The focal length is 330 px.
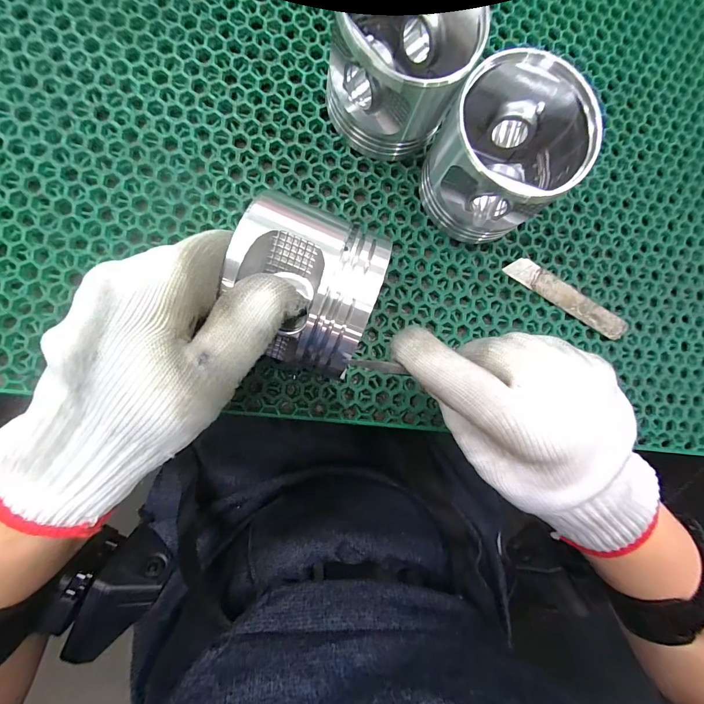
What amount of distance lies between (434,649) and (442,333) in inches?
7.17

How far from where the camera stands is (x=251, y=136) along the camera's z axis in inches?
8.52

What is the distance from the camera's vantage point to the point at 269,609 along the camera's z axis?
0.719 feet

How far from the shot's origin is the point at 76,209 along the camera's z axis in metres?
0.20

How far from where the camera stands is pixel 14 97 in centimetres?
19.7

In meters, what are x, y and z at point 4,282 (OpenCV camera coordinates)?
(-0.204, -0.041, 0.193)

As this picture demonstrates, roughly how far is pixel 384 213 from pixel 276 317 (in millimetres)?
133

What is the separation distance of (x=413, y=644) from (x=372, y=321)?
18.6 centimetres

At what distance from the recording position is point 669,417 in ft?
0.82

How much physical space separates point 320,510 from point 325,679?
143mm

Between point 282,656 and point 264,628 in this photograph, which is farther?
point 264,628

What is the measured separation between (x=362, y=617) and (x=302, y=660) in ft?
0.18

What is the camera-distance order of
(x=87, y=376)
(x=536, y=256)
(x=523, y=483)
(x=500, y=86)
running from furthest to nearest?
(x=536, y=256), (x=500, y=86), (x=523, y=483), (x=87, y=376)

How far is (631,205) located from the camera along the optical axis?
0.26 meters

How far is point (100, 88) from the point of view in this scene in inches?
8.03

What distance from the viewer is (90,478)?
0.396ft

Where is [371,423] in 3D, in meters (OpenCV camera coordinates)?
(0.013, 0.048, 0.222)

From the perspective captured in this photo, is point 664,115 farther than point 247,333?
Yes

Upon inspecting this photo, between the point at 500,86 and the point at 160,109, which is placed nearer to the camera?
the point at 500,86

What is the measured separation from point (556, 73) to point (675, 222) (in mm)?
175

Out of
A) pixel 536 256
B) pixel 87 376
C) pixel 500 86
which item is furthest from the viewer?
pixel 536 256

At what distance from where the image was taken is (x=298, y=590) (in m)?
0.23

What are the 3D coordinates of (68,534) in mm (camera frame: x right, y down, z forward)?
(-107, 69, 125)
